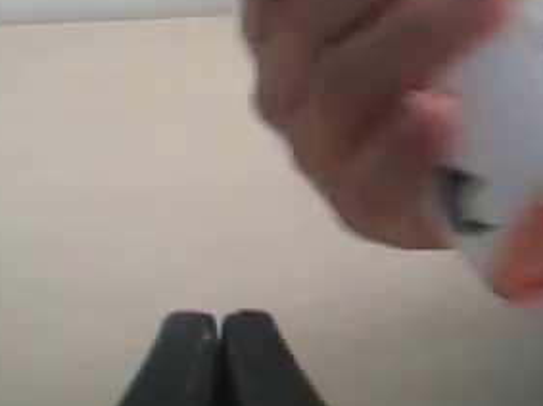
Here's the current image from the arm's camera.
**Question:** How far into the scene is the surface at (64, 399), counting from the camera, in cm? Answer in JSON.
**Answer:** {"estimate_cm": 38.2}

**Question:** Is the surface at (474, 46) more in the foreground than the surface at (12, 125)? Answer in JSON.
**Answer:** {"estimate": true}

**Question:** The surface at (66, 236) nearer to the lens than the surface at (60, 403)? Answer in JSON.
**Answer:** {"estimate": false}

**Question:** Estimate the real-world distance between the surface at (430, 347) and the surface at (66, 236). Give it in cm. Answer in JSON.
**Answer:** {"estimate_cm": 18.2}

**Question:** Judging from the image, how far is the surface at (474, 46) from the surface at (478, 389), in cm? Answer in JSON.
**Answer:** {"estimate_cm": 22.7}

